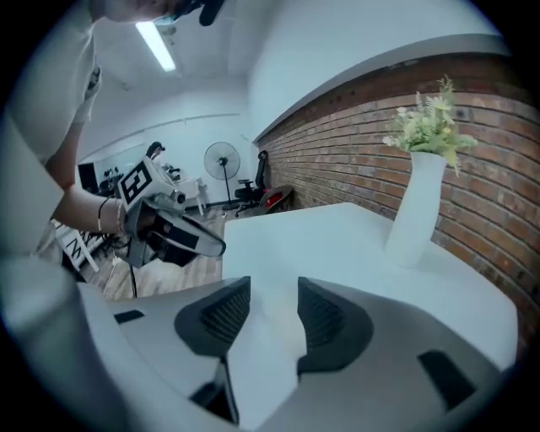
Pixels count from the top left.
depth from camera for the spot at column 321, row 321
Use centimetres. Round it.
7 centimetres
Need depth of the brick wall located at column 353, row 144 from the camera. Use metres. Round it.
0.62 metres
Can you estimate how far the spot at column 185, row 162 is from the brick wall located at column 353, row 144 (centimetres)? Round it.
317 centimetres
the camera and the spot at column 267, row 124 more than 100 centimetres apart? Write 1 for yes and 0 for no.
1
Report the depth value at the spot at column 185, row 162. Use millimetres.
2442 millimetres
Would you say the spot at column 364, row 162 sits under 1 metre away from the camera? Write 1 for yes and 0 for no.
1
